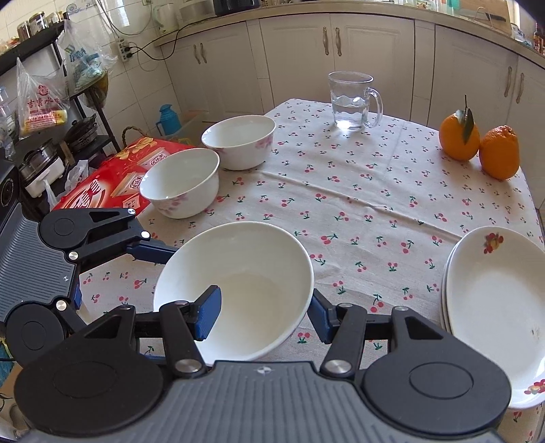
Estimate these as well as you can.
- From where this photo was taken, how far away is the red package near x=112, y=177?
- approx. 19.5 inches
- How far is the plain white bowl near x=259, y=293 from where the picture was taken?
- approx. 6.7 inches
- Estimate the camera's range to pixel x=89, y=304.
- approx. 9.5 inches
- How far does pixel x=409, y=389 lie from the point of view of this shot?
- approx. 1.7 inches
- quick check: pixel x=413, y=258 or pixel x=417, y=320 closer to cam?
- pixel x=417, y=320
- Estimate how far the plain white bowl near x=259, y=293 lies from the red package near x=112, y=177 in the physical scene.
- approx. 19.7 inches
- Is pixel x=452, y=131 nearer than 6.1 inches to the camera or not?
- no
